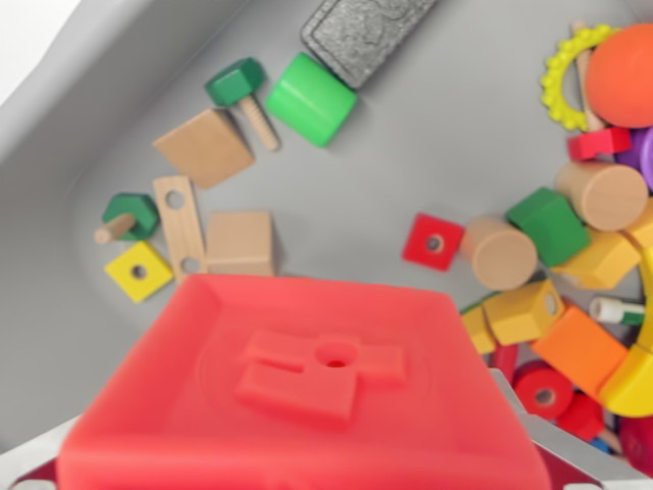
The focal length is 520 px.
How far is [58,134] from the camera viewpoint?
0.915 feet

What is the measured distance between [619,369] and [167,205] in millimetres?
356

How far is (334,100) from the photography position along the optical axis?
12.66 inches

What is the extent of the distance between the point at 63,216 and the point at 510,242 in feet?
1.01

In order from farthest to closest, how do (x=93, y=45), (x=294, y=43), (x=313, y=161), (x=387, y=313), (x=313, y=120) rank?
(x=313, y=161) > (x=294, y=43) > (x=313, y=120) > (x=93, y=45) > (x=387, y=313)

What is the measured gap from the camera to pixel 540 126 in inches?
14.36

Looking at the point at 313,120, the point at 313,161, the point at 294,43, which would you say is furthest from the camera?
the point at 313,161

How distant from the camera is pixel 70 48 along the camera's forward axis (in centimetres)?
23.9

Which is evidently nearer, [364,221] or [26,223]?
[26,223]

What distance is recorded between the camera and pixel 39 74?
0.797 ft

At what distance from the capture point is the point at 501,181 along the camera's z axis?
14.81 inches

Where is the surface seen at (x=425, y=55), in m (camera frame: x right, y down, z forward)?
(0.061, -0.128, 0.349)

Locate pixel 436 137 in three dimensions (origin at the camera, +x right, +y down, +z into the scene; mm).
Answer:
(72, -77, 366)

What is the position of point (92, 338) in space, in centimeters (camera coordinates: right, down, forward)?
(-17.1, 6.5, 36.8)

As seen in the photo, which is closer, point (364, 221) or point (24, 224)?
point (24, 224)

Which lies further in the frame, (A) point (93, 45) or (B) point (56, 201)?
(B) point (56, 201)

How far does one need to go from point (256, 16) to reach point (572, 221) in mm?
249

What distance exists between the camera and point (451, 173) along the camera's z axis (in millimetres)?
374

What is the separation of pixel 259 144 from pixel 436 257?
0.15 metres

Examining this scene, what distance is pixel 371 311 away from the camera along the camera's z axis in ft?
0.33

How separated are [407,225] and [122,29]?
0.741ft

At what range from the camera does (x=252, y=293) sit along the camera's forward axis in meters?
0.10

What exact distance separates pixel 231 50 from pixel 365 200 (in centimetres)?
13.7
